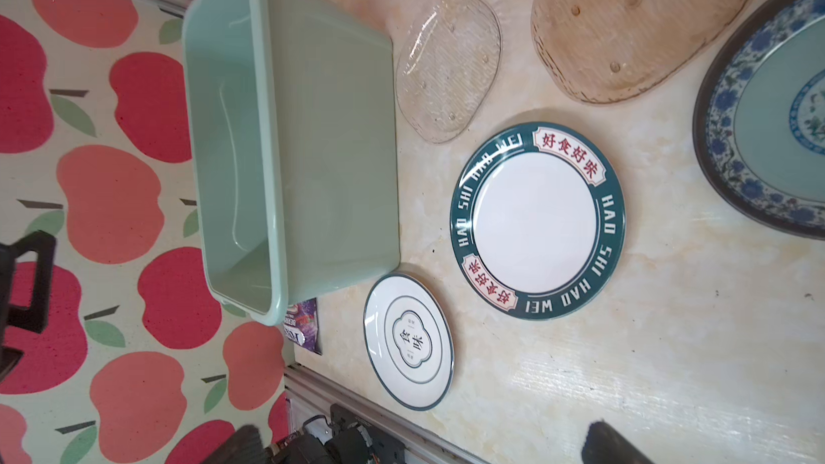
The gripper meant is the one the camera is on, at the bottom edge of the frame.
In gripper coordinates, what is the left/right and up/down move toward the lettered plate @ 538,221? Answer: 12.0 cm right; 4.0 cm down
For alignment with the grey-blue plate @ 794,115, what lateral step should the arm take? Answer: 24.3 cm right
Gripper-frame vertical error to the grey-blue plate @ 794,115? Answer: 6.3 cm up
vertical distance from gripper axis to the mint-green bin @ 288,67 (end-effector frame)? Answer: 9.0 cm up
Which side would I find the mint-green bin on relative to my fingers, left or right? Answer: left
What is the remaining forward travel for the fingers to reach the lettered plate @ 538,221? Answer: about 25.1 cm
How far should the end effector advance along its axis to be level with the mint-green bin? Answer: about 31.3 cm
